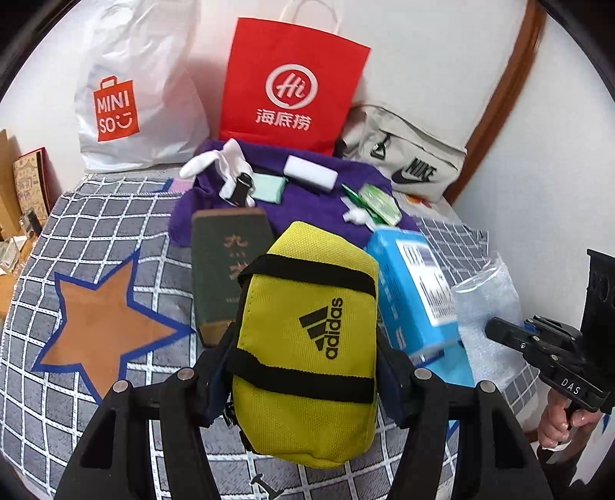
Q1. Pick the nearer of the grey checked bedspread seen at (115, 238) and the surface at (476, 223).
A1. the grey checked bedspread seen at (115, 238)

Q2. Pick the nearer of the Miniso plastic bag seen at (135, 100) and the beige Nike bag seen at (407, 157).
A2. the Miniso plastic bag

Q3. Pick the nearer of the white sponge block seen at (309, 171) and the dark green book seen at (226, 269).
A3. the dark green book

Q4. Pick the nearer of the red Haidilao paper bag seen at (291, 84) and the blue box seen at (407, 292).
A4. the blue box

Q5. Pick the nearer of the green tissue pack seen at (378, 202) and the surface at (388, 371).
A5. the surface at (388, 371)

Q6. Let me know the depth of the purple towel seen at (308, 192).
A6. 0.380 m

